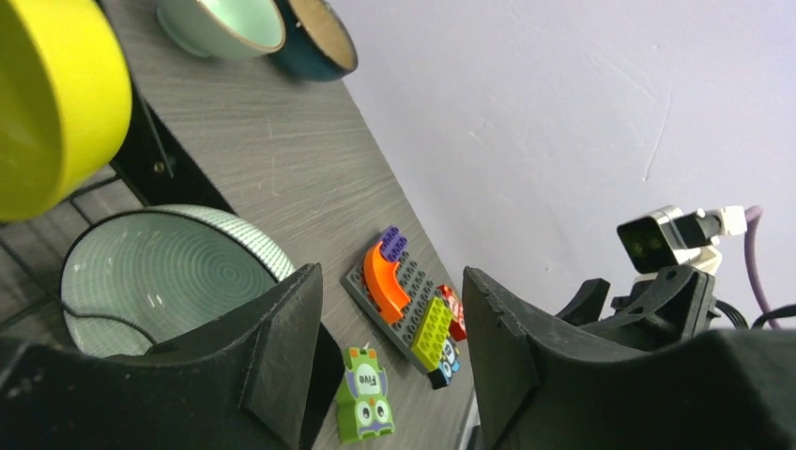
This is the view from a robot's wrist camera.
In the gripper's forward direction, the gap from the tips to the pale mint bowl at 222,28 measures 0.23m.
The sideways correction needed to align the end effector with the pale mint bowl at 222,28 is 0.13m left.
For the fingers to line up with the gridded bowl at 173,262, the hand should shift 0.10m left.
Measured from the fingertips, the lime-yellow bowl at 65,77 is 0.13m away.
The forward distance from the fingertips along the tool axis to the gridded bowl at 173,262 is 0.03m.
